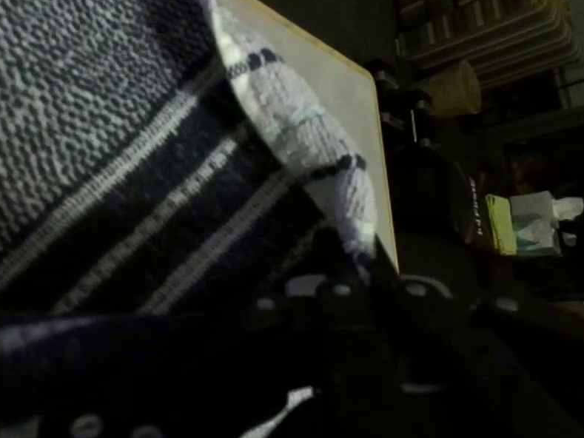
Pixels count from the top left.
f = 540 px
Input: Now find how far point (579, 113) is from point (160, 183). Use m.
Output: ~4.058 m
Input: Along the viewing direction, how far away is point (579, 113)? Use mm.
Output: About 3694 mm from the camera.
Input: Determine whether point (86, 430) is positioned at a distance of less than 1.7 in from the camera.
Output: No.
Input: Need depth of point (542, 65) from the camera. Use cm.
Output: Looks like 331.5 cm.
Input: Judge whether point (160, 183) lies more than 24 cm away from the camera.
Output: No.
